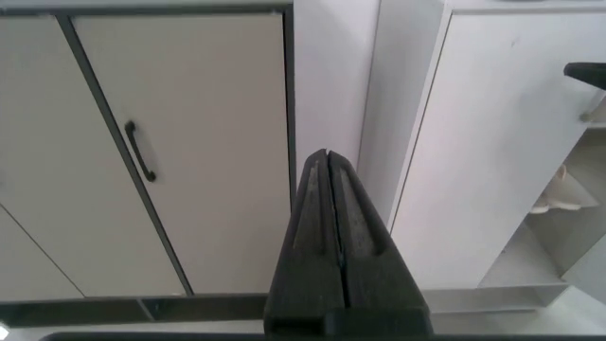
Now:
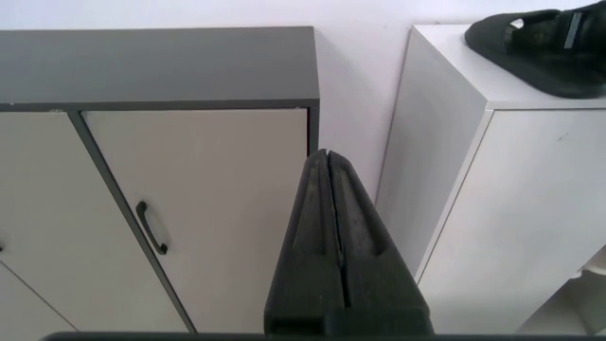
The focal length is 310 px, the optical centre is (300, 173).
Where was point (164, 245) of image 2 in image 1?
[152, 173]
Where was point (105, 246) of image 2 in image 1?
[96, 178]
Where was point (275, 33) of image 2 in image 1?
out of view
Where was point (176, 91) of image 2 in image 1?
[161, 3]
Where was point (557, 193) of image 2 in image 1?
[517, 107]
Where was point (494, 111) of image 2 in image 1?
[451, 15]
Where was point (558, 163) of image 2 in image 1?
[514, 72]
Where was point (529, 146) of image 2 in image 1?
[486, 52]
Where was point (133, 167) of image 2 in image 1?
[122, 82]
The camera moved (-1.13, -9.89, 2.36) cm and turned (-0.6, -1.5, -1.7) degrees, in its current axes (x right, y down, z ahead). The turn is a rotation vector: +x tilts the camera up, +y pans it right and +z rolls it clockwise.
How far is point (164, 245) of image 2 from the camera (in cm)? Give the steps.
Match in image 1: (152, 173)
Lens distortion: small
Without the rotation = (152, 173) rotated by (0.6, 1.5, 1.7) degrees = (162, 166)
Disparity in y = 166 - 245 = -79 px
Pixels from centre = 166 - 173 = -7 px
Depth = (focal length · move down - pixels from centre · move ahead) / disparity = (310 · (-9.89) - (-7) · 2.36) / (-79) = (-3065.9 - (-16.52)) / (-79) = -3049.38 / (-79) = 38.6 cm
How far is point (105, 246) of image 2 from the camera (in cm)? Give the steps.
Match in image 1: (96, 178)
Lens distortion: small
Without the rotation = (96, 178) rotated by (0.6, 1.5, 1.7) degrees = (107, 169)
Disparity in y = 169 - 246 = -77 px
Pixels from centre = 169 - 173 = -4 px
Depth = (focal length · move down - pixels from centre · move ahead) / disparity = (310 · (-9.89) - (-4) · 2.36) / (-77) = (-3065.9 - (-9.44)) / (-77) = -3056.46 / (-77) = 39.7 cm
